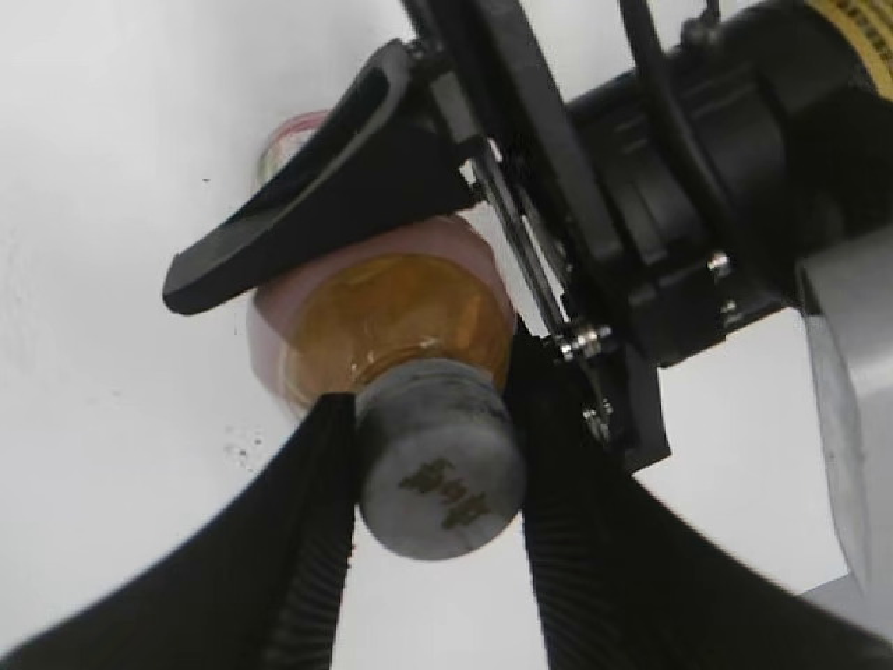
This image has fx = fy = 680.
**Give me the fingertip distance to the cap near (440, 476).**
1.6 centimeters

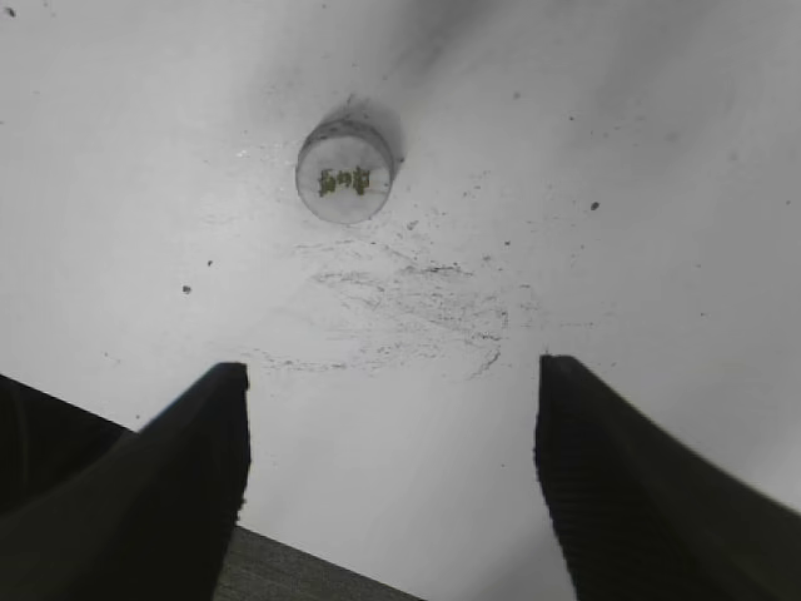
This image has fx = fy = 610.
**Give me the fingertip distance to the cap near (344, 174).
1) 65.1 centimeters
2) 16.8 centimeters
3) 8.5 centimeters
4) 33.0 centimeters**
3

